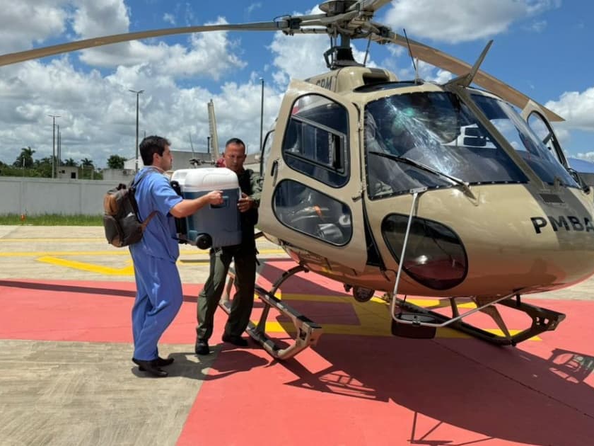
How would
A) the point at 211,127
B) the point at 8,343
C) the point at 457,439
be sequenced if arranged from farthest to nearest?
the point at 211,127 → the point at 8,343 → the point at 457,439

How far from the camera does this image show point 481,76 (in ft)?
20.6

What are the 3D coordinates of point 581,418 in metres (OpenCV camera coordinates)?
(2.08, 1.43, 3.79)

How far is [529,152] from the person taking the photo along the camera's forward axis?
12.6 feet

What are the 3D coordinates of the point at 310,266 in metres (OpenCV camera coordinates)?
(0.12, 0.39, 4.64)

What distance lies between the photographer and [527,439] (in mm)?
3422

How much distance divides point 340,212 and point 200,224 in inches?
52.6

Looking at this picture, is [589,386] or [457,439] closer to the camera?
[457,439]

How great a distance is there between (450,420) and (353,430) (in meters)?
0.73

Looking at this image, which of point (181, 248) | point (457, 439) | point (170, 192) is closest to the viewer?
point (457, 439)

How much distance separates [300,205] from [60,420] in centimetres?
229

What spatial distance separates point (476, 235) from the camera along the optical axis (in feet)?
10.4

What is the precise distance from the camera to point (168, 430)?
3367 mm

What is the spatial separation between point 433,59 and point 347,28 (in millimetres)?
1519

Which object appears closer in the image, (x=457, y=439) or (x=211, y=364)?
(x=457, y=439)

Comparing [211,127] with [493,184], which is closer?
[493,184]

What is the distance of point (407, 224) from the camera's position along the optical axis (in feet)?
11.1

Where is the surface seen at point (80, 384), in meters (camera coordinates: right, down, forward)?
(-1.68, 1.25, 4.07)

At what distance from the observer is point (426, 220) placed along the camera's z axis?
131 inches

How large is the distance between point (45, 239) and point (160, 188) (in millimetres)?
11619

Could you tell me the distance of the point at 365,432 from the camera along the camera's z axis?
3436mm

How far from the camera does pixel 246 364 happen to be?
4721mm

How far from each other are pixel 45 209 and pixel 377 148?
927 inches
